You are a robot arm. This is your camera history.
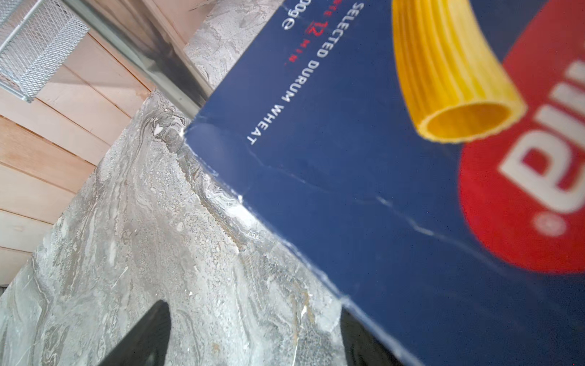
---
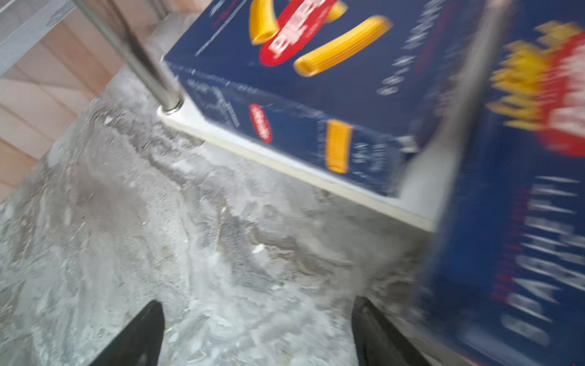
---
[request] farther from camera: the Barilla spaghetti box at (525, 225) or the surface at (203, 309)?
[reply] Probably the surface at (203, 309).
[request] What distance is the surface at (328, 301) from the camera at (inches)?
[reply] It's 8.5 inches away.
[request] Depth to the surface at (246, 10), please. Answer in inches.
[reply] Close to 7.6 inches.
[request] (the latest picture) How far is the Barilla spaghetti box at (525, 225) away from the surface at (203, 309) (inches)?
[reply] Roughly 9.2 inches.
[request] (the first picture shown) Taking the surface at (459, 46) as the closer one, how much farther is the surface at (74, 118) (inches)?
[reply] Around 12.3 inches deeper.
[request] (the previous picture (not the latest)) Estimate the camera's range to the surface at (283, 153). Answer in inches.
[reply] That's 3.2 inches.
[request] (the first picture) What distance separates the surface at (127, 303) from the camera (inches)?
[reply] Depth: 9.5 inches.
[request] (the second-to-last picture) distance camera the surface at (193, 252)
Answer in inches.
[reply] About 9.4 inches.
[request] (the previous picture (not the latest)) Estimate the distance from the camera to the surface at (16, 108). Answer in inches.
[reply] 12.7 inches.
